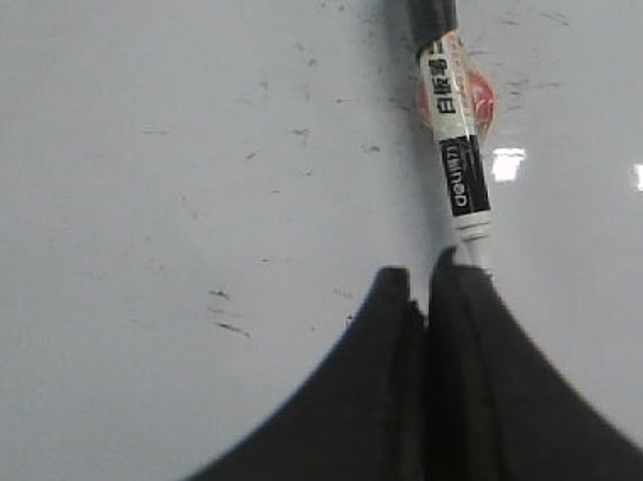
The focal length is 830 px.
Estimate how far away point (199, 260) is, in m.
0.321
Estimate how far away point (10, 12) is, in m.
0.328
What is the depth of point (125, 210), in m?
0.322
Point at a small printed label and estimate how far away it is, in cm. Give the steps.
Position in the image: (461, 159)
Edge pixels: (457, 137), (471, 213)
Size in the image = sqrt((471 - 457)^2 + (213 - 137)^2) = 77 px
Physical size: about 2.8 cm
Depth = focal length * physical size / size in the image = 830 * 2.8 / 77 = 30.2 cm
